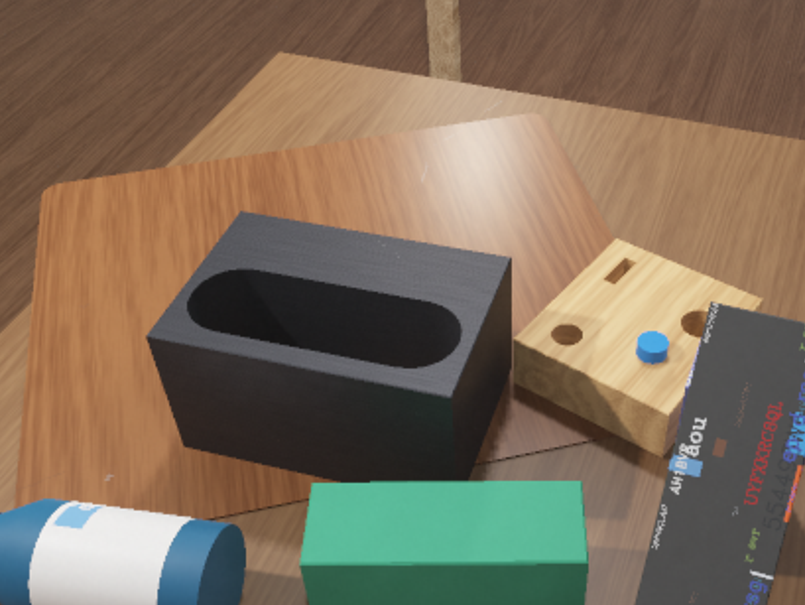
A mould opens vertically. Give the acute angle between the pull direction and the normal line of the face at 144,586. about 41°
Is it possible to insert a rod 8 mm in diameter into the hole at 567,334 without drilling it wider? yes
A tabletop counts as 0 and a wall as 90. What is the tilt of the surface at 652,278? about 0°
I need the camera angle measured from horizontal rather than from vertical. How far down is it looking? about 41°
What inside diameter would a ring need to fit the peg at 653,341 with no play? about 14 mm
